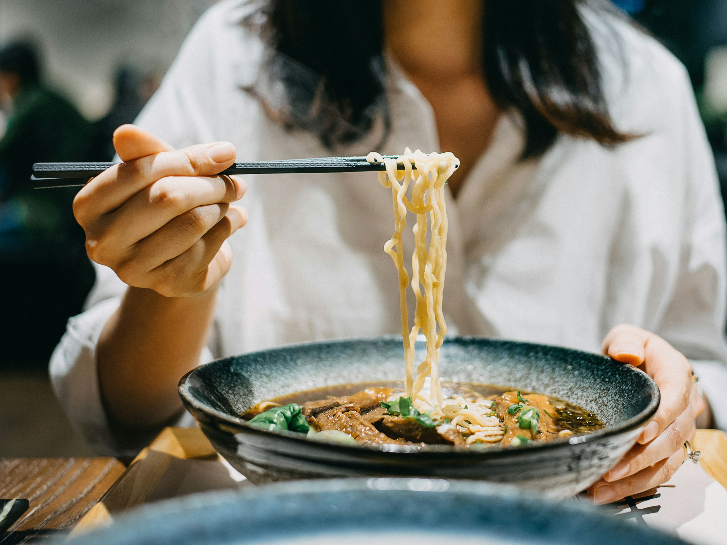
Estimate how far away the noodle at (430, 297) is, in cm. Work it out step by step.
Edges: (406, 148), (458, 445)
True size ≈ 17.1 cm
Size in the image = √((458 - 406)² + (445 - 148)²) = 302 px
Focal length ≈ 920 px
Distance from the camera = focal length × true size / size in the image = 920 × 17.1 / 302 = 52.1 cm
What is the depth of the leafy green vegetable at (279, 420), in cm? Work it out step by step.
Edges: (248, 421), (310, 428)
True size ≈ 2.8 cm
Size in the image = √((310 - 248)² + (428 - 421)²) = 62 px
Distance from the camera = focal length × true size / size in the image = 920 × 2.8 / 62 = 41.5 cm
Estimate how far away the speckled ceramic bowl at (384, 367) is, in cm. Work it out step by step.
Edges: (179, 394), (655, 412)
True size ≈ 22.0 cm
Size in the image = √((655 - 179)² + (412 - 394)²) = 476 px
Distance from the camera = focal length × true size / size in the image = 920 × 22.0 / 476 = 42.5 cm
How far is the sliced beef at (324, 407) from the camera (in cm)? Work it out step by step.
Edges: (303, 410), (345, 403)
True size ≈ 2.1 cm
Size in the image = √((345 - 303)² + (410 - 403)²) = 43 px
Distance from the camera = focal length × true size / size in the image = 920 × 2.1 / 43 = 44.9 cm
